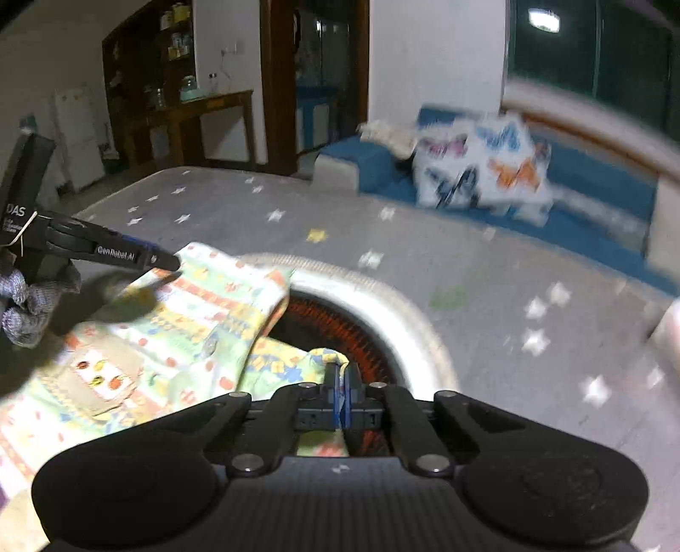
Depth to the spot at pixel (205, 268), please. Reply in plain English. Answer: I'd estimate 11.9 inches.
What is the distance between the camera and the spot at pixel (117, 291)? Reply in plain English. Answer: Maybe 11.1 inches.
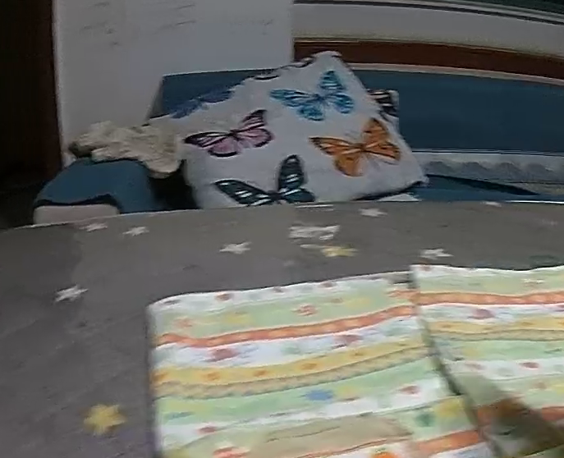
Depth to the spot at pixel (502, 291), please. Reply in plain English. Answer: I'd estimate 16.2 inches.
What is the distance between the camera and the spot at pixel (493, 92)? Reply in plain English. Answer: Maybe 75.0 inches.
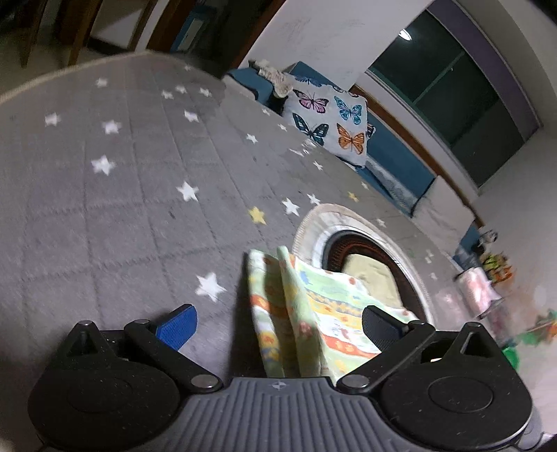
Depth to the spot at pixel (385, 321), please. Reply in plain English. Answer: I'd estimate 4.3 inches.
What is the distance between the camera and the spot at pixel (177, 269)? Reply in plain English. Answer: Maybe 7.2 inches.
